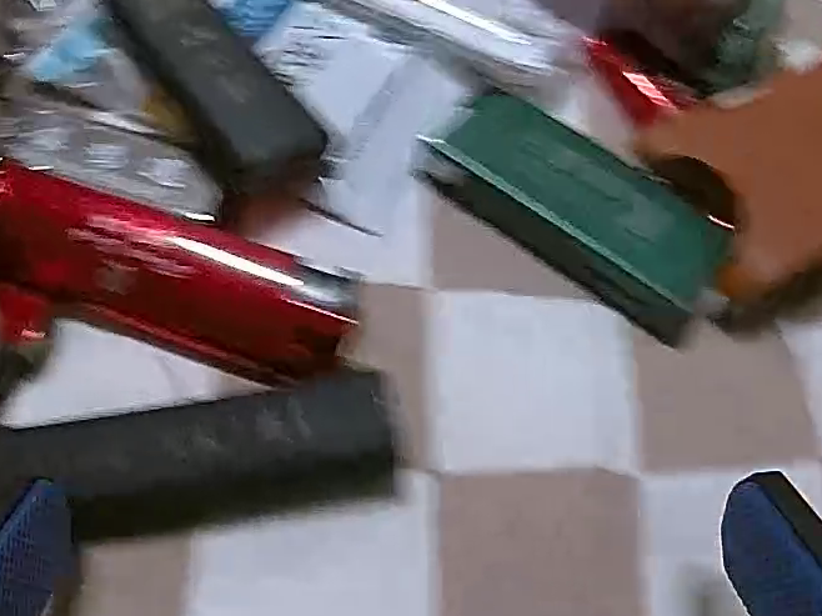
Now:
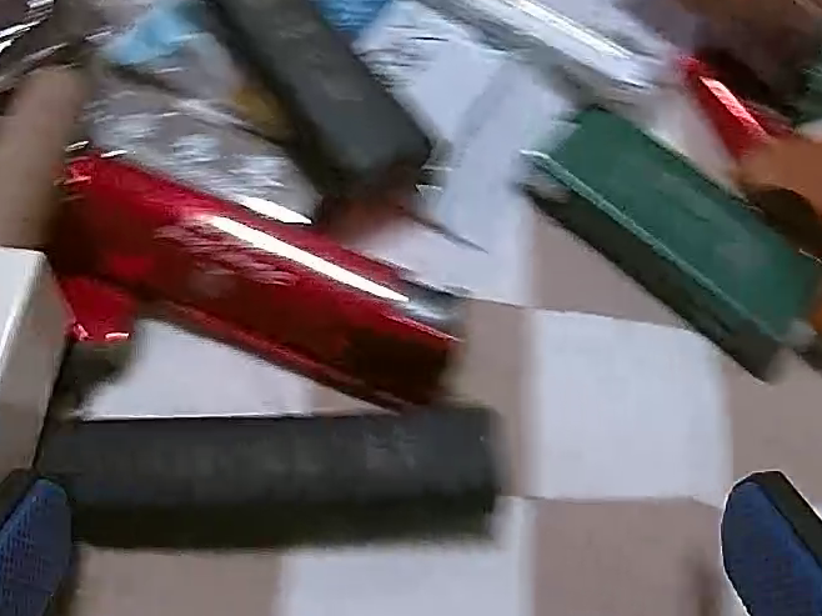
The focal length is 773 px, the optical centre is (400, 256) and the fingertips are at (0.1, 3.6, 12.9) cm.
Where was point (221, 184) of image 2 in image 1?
[129, 187]
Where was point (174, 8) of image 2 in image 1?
[87, 26]
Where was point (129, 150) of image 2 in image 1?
[46, 162]
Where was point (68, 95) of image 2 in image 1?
out of view
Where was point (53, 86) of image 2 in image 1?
out of view
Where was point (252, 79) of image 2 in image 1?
[158, 88]
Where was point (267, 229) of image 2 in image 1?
[171, 226]
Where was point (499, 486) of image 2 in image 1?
[399, 461]
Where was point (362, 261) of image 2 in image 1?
[262, 251]
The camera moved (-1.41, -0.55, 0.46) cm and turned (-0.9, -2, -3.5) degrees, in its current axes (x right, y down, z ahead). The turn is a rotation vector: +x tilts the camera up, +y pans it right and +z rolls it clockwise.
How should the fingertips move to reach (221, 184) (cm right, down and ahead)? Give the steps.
Same point in image 1: (129, 187)
Lens distortion: too large to triangulate
Depth ~ 14.7 cm
Right of the camera = (x - centre x) * depth / focal length = (221 - 400) * 14.7 / 773 = -3.4 cm
Down from the camera = (y - centre y) * depth / focal length = (184 - 256) * 14.7 / 773 = -1.4 cm
From the fingertips = (right, down, depth) - fingertips = (-3.4, -1.4, 14.7) - (0.1, 3.6, 12.9) = (-3.5, -5.0, 1.8) cm
Would closing now pinch that exact spot? no
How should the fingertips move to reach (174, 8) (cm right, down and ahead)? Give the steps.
Same point in image 1: (87, 26)
Lens distortion: too large to triangulate
Depth ~ 17.4 cm
Right of the camera ~ -5.5 cm
Down from the camera ~ -6.0 cm
From the fingertips = (right, down, depth) - fingertips = (-5.5, -6.0, 17.4) - (0.1, 3.6, 12.9) = (-5.6, -9.6, 4.5) cm
Would closing now pinch that exact spot? no
